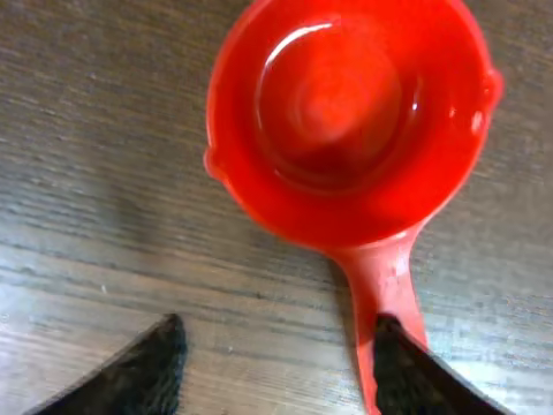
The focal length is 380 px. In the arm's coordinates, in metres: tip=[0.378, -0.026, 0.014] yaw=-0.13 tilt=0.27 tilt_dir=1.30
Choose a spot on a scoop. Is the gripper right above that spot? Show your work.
Scoop: pixel (356, 87)
Where the gripper would land: (280, 300)
Gap right in the image ~ 0.021 m
Gap up in the image ~ 0.065 m
Image right, in the arm's axes = (cos(yaw), sin(yaw)) = (cos(-0.13), sin(-0.13)) = (0.992, -0.130)
Image up, in the arm's axes = (-sin(yaw), cos(yaw)) = (0.130, 0.992)
Move = gap right * image right + gap up * image up = 0.021 * (0.992, -0.130) + 0.065 * (0.130, 0.992) = (0.029, 0.062) m
Target = tip + move = (0.378, -0.026) + (0.029, 0.062) = (0.407, 0.036) m
Distance to move = sqrt(0.029**2 + 0.062**2) = 0.068 m
Lined up (within 0.02 m)? 0.068 >= 0.02, so no
